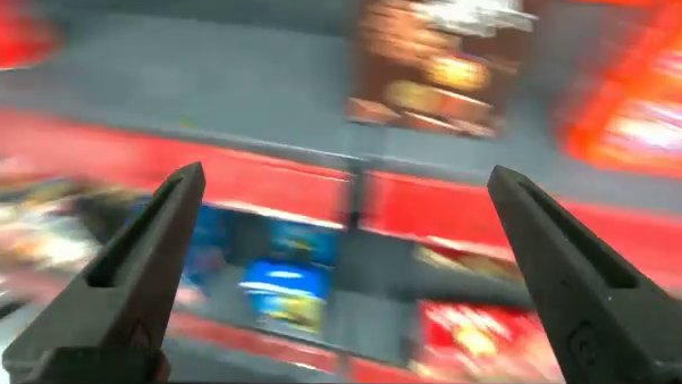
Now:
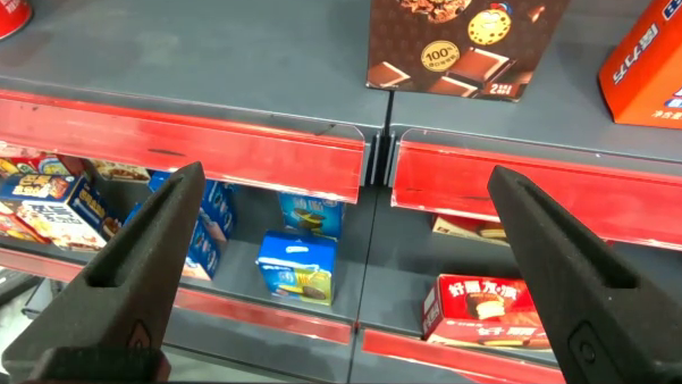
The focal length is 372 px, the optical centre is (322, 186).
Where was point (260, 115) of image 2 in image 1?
[255, 144]
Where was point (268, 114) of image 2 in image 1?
[262, 143]
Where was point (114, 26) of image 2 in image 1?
[123, 57]
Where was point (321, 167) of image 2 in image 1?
[310, 195]
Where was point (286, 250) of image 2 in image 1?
[275, 275]
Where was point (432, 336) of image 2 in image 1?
[419, 368]
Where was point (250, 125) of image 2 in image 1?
[245, 153]
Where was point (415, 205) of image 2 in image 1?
[401, 232]
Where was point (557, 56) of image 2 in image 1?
[531, 100]
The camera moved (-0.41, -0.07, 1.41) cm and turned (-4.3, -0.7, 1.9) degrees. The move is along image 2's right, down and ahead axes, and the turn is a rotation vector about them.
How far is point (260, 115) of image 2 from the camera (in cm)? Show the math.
Match in image 1: (255, 144)
Lens distortion: small
Without the rotation = (255, 144) rotated by (4.3, 0.7, -1.9) degrees = (257, 118)
Shift in x = 257 - 260 = -3 px, too small to triangulate
Depth by eye ≈ 22.3 cm
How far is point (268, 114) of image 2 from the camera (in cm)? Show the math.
Match in image 1: (262, 143)
Lens distortion: small
Without the rotation = (262, 143) rotated by (4.3, 0.7, -1.9) degrees = (264, 116)
Shift in x = 264 - 268 = -4 px, too small to triangulate
Depth by eye ≈ 22.2 cm
